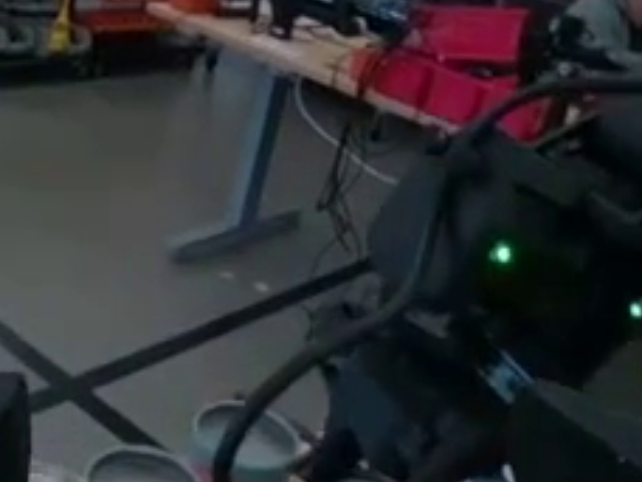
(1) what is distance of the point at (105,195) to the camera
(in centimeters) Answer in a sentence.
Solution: Relative to the camera, the point at (105,195) sits at a depth of 334.0 cm.
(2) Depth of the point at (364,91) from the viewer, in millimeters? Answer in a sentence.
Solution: Along the camera's viewing axis, the point at (364,91) is 2607 mm out.
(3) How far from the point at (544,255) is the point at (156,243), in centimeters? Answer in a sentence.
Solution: The point at (544,255) lies at a distance from the point at (156,243) of about 282.9 cm.
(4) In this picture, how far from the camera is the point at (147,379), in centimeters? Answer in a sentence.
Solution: From the viewpoint of this photo, the point at (147,379) is 237.7 cm away.
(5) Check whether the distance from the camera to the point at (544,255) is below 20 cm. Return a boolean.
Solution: false
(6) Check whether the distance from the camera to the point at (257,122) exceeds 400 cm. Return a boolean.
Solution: false
